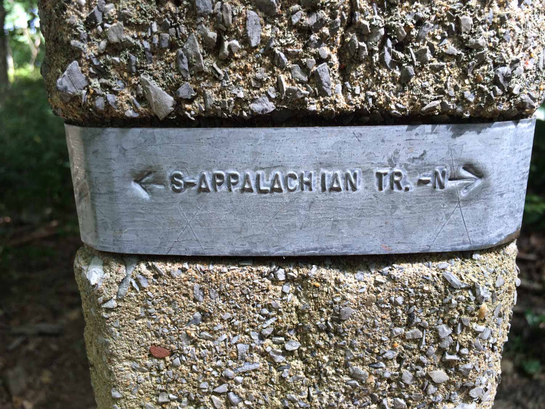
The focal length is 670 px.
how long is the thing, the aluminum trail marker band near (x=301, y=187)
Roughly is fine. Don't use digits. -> one hundred thirty-eight millimetres
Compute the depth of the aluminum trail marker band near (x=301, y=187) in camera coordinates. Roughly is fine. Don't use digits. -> two hundred six millimetres
